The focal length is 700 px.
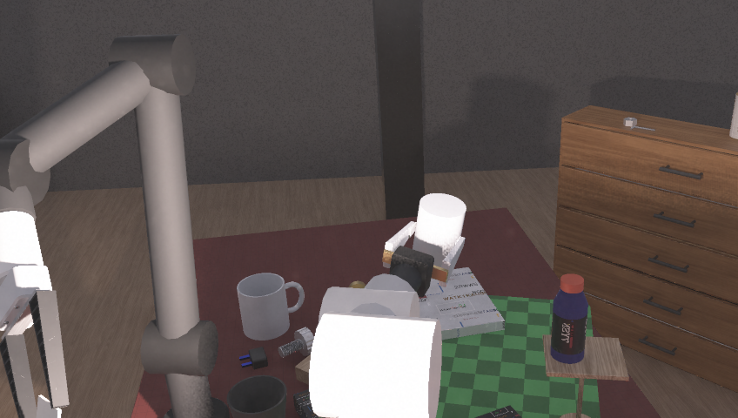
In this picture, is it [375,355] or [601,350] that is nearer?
[375,355]

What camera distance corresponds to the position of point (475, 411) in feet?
3.54

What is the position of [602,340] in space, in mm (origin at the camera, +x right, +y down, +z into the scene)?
(335, 188, 1002)

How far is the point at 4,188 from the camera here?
30.72 inches

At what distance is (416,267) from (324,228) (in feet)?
2.56

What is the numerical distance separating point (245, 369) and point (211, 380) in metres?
0.06

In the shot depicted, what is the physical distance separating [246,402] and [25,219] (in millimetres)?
446

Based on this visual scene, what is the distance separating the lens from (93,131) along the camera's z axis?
858 mm

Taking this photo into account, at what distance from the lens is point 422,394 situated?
1.983 feet

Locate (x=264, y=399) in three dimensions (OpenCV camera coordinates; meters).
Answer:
(-0.161, 0.291, 1.069)

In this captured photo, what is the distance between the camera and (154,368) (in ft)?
3.21

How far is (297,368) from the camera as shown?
116.5 cm

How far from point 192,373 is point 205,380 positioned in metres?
0.05

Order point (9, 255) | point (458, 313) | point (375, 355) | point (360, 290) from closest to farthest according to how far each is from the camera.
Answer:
point (375, 355), point (9, 255), point (360, 290), point (458, 313)

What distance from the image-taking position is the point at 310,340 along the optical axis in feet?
3.99

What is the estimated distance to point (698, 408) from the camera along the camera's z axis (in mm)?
1934

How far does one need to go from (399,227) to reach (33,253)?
1.03 meters

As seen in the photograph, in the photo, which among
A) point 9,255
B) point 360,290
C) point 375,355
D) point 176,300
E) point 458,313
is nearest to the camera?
point 375,355

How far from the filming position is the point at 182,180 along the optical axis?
36.87 inches

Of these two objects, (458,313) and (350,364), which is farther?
(458,313)

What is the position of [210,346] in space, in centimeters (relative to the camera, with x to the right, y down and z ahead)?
(-22.8, 19.7, 100.3)

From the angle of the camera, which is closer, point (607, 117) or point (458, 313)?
point (458, 313)

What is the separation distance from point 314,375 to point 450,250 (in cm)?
46.6
